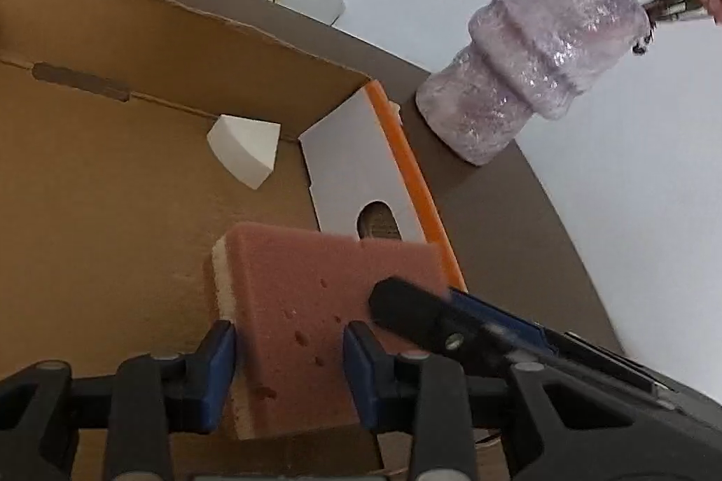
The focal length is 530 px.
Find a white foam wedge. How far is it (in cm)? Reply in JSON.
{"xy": [244, 149], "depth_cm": 29.1}
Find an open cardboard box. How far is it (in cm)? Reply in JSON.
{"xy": [17, 240], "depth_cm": 19.7}
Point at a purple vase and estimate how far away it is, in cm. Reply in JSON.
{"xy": [528, 65], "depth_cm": 43.1}
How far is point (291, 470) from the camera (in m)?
0.21
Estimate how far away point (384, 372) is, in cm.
10.4
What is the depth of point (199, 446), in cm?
19.5
